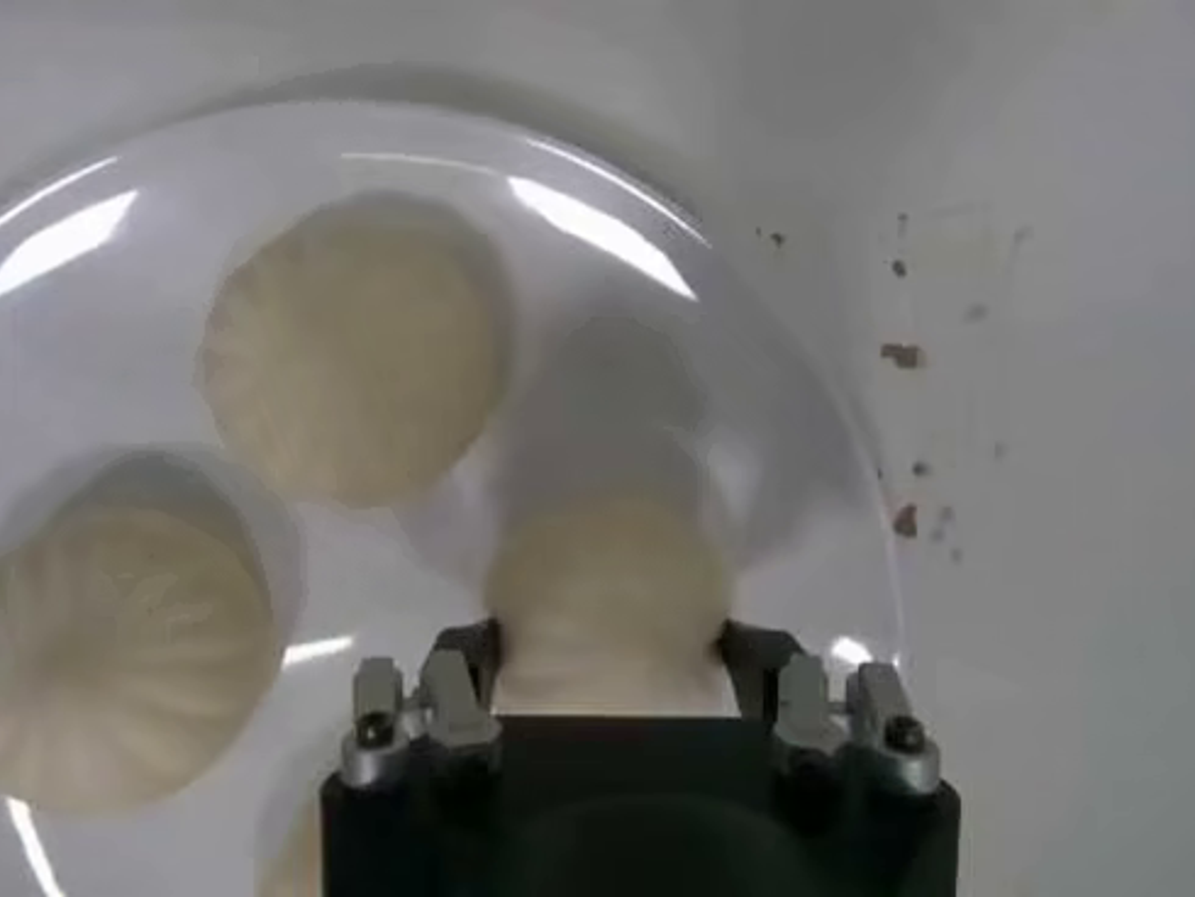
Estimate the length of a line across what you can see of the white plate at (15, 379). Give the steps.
True size ≈ 17.2 cm
Edge pixels: (136, 139), (344, 709)
Size in pixels = √((344 − 136)² + (709 − 139)²) = 607 px
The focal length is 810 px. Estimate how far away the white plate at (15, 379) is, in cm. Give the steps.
Distance = focal length × true size ÷ size in pixels = 810 × 17.2 ÷ 607 = 23.0 cm
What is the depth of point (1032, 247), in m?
0.281
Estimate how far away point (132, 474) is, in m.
0.233
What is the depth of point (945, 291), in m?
0.275
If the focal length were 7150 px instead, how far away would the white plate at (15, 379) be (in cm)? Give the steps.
Distance = focal length × true size ÷ size in pixels = 7150 × 17.2 ÷ 607 = 202.6 cm
